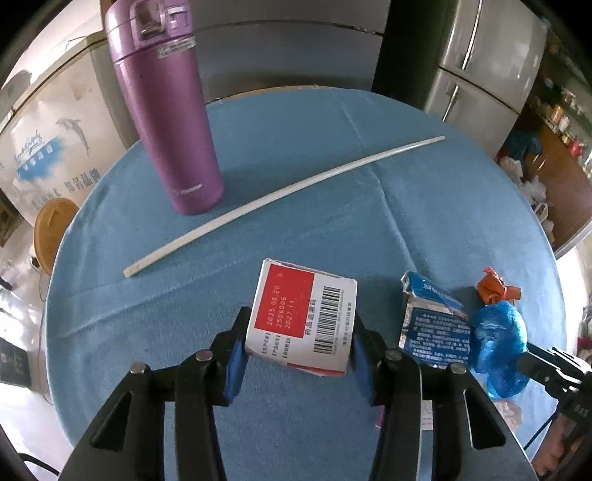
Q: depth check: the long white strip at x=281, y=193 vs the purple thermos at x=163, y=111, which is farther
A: The long white strip.
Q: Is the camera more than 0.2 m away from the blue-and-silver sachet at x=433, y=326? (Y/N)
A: N.
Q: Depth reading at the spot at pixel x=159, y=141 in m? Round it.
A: 0.14 m.
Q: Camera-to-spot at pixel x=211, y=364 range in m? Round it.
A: 0.07 m.
